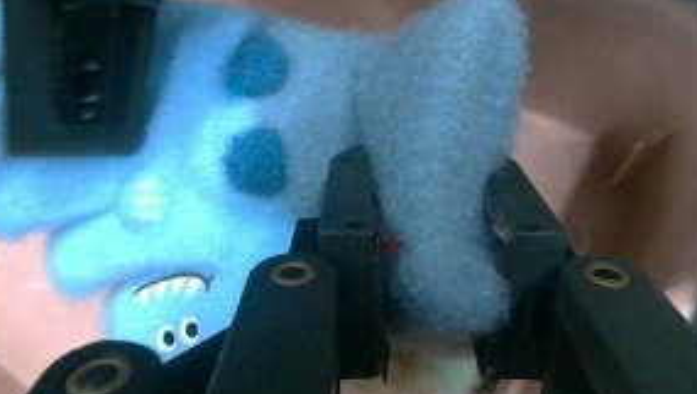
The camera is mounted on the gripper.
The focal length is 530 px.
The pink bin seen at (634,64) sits 12.3 centimetres from the camera.
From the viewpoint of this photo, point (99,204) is 12.4 centimetres away.
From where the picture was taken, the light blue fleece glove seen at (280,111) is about 10.5 centimetres away.
